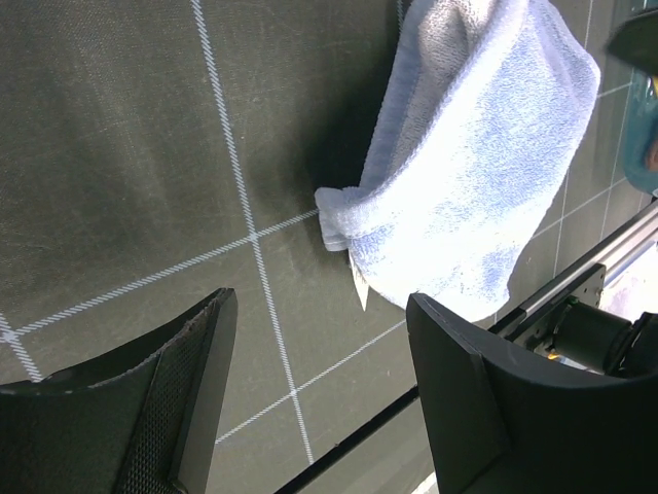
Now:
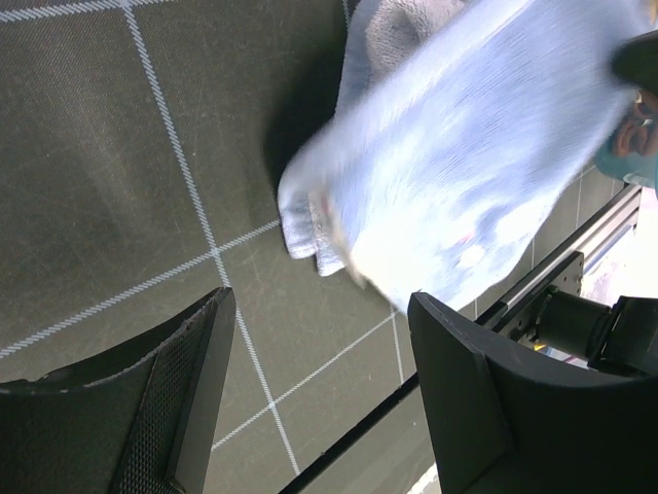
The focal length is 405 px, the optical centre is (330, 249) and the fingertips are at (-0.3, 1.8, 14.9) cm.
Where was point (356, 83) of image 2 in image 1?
[405, 79]
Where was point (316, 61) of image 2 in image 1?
[366, 55]
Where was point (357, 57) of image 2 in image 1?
[409, 53]
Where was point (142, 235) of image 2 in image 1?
[186, 214]
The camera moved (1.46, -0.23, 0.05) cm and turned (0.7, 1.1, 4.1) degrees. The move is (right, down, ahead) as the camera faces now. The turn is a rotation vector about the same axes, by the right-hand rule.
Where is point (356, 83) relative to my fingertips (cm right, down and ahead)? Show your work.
In image 1: (405, 79)
Lens distortion: small
Without the rotation = (405, 79) rotated by (-0.7, -1.1, -4.1) degrees = (385, 81)
Parallax in x = 385 - 356 = 29 px
Pixels from centre = 385 - 330 = 55 px
Depth = (focal length * move right - pixels from centre * move ahead) / parallax = (405 * 1.46 - 55 * 0.05) / 29 = (591.3 - 2.75) / 29 = 588.55 / 29 = 20.3 cm
Right of the camera = (x - centre x) * depth / focal length = (356 - 330) * 20.3 / 405 = 1.3 cm
Down from the camera = (y - centre y) * depth / focal length = (83 - 249) * 20.3 / 405 = -8.3 cm
Offset = (right, down, depth) - fingertips = (1.3, -8.3, 20.3) - (-0.3, 1.8, 14.9) = (1.6, -10.1, 5.4) cm
Would closing now pinch that exact spot? no
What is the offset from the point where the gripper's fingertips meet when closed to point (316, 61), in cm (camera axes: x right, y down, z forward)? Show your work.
In image 1: (366, 55)
Lens distortion: small
Without the rotation = (366, 55) rotated by (-0.7, -1.1, -4.1) degrees = (344, 59)
Parallax in x = 344 - 316 = 28 px
Pixels from centre = 344 - 330 = 14 px
Depth = (focal length * move right - pixels from centre * move ahead) / parallax = (405 * 1.46 - 14 * 0.05) / 28 = (591.3 - 0.7) / 28 = 590.6 / 28 = 21.1 cm
Right of the camera = (x - centre x) * depth / focal length = (316 - 330) * 21.1 / 405 = -0.7 cm
Down from the camera = (y - centre y) * depth / focal length = (61 - 249) * 21.1 / 405 = -9.8 cm
Offset = (right, down, depth) - fingertips = (-0.7, -9.8, 21.1) - (-0.3, 1.8, 14.9) = (-0.4, -11.6, 6.2) cm
Would closing now pinch that exact spot? no
